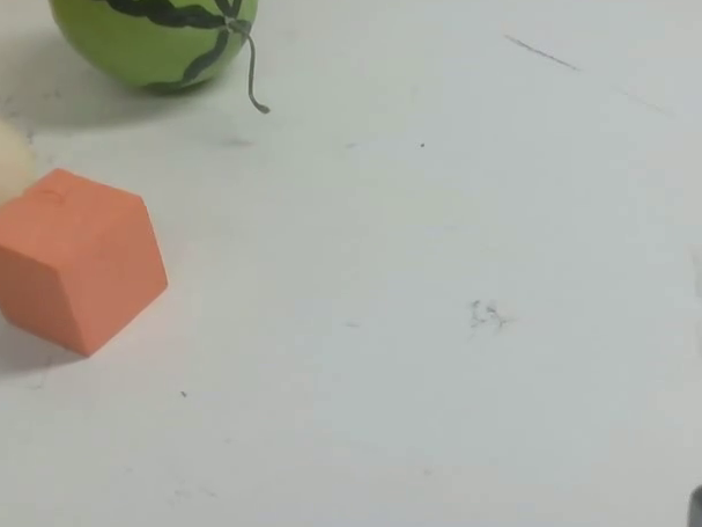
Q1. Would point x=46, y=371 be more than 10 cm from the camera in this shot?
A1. Yes

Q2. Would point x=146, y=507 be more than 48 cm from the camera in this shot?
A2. No

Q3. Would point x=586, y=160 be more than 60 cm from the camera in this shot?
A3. No

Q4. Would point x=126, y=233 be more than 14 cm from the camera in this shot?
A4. Yes

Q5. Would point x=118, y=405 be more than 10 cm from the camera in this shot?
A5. Yes

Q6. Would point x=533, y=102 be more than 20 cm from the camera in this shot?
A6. Yes

